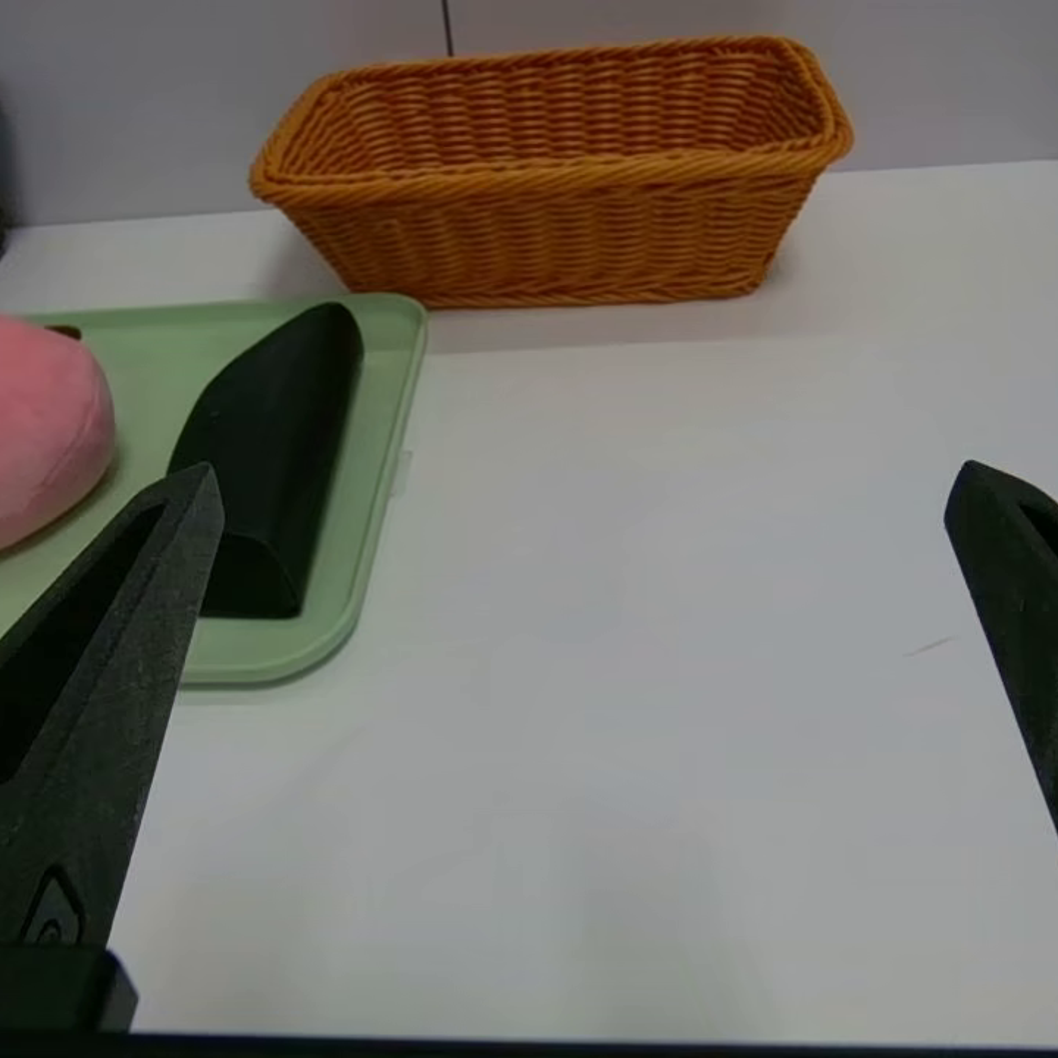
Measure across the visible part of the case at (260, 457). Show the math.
Real size ~ 6.6 cm
Edge pixels: (180, 437), (332, 475)
Size in pixels = sqrt((332 - 180)**2 + (475 - 437)**2) = 157 px
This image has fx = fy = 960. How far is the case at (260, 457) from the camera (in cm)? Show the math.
Depth = focal length * real size / size in pixels = 960 * 6.6 / 157 = 40.4 cm
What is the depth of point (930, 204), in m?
0.558
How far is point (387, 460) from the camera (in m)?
0.408
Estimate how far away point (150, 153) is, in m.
0.646
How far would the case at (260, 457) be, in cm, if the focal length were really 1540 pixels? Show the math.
Depth = focal length * real size / size in pixels = 1540 * 6.6 / 157 = 64.7 cm
